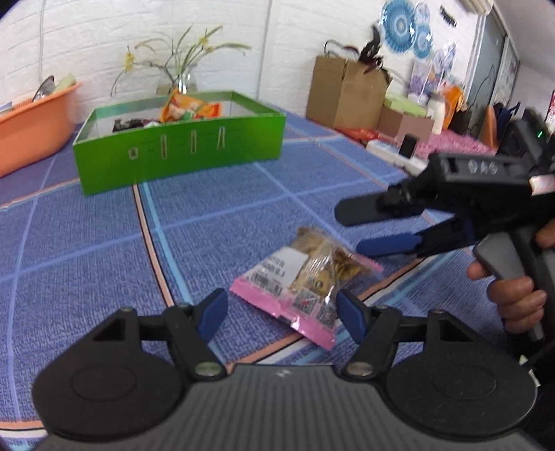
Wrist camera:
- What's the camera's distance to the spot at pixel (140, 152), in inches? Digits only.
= 10.0
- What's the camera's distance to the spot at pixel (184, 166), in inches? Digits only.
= 11.8
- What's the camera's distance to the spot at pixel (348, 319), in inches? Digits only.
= 4.7
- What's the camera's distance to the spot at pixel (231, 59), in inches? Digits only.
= 25.0
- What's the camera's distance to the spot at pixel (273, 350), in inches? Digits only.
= 6.1
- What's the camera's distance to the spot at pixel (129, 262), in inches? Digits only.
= 7.4
